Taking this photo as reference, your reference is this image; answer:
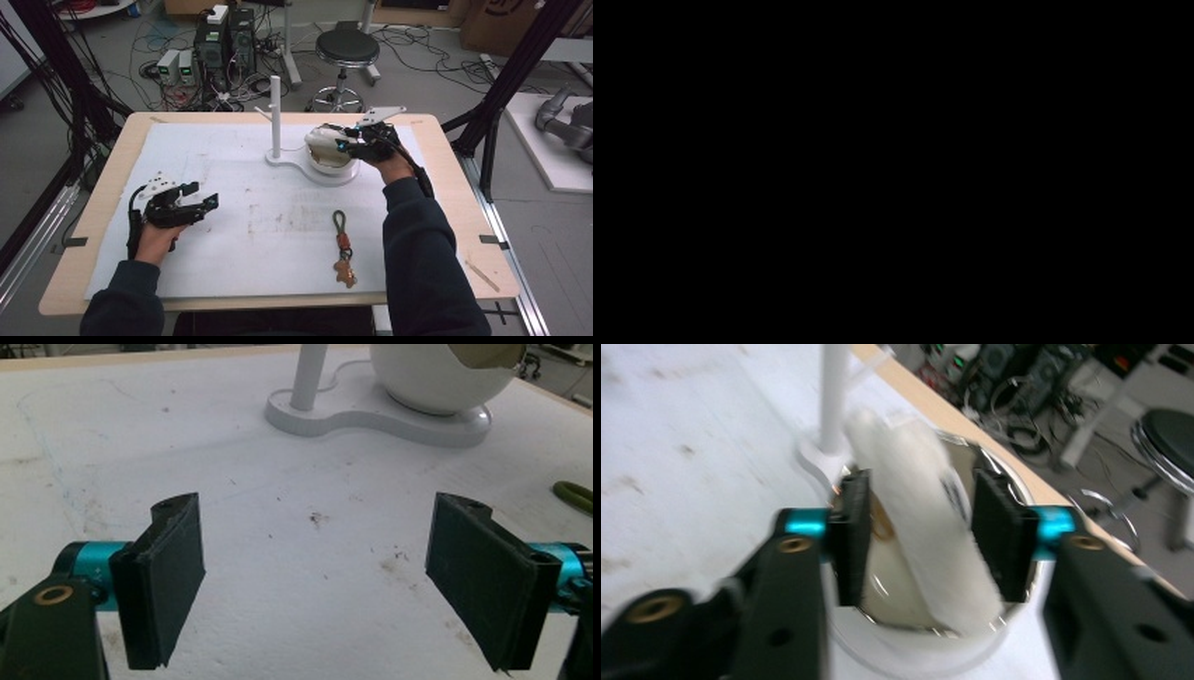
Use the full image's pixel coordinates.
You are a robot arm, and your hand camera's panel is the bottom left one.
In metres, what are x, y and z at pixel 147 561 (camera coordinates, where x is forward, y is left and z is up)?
(0.072, 0.030, -0.010)

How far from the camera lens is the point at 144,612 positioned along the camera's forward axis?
73 millimetres

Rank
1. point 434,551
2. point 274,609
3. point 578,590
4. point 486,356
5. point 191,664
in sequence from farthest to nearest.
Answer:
point 486,356, point 274,609, point 191,664, point 434,551, point 578,590

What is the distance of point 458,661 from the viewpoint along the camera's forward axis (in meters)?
0.171

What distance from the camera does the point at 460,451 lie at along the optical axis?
1.100ft

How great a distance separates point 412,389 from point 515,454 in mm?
125

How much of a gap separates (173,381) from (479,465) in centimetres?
28.4

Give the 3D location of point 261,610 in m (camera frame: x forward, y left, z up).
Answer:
(0.168, 0.016, -0.046)

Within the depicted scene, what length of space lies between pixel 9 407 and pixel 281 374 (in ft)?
0.804

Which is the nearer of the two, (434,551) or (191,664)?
(434,551)

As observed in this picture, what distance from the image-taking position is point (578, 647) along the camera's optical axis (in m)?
0.071

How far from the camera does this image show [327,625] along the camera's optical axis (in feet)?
0.558

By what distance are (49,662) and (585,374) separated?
13.452ft

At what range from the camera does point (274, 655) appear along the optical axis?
153 mm

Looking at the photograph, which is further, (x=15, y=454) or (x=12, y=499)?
(x=15, y=454)

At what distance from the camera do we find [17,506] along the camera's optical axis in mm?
184

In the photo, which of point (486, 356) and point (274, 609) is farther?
point (486, 356)

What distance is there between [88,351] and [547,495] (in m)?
2.014

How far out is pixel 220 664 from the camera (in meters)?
0.146

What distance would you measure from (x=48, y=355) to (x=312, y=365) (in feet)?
5.474

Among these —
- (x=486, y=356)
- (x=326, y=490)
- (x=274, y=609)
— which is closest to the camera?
(x=274, y=609)

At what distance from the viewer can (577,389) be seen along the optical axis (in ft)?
9.141

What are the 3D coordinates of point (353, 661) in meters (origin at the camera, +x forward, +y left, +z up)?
(0.159, -0.025, -0.065)
